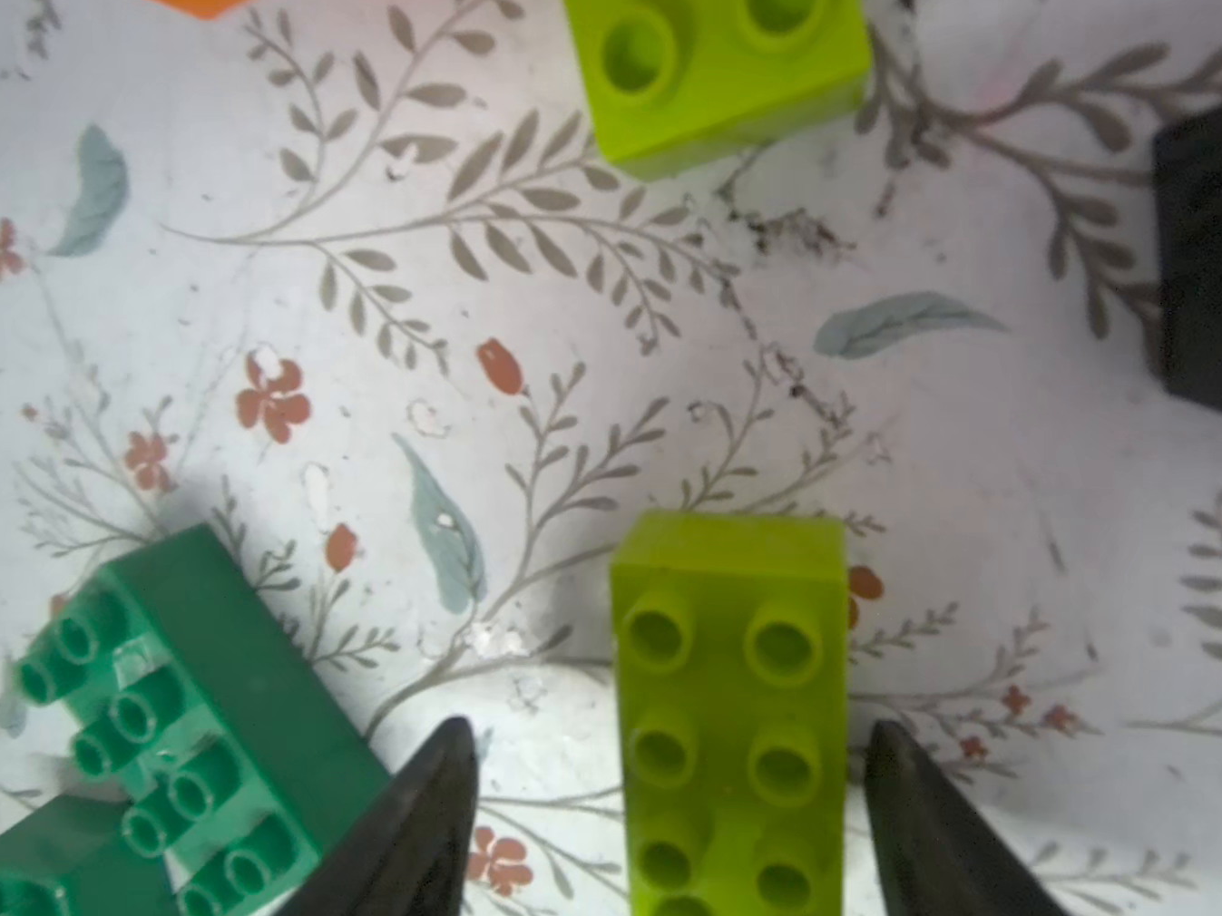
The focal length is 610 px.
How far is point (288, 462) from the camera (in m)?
0.117
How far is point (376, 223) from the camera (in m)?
0.103
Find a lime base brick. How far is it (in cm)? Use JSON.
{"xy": [729, 591], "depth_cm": 7.8}
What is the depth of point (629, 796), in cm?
8.7
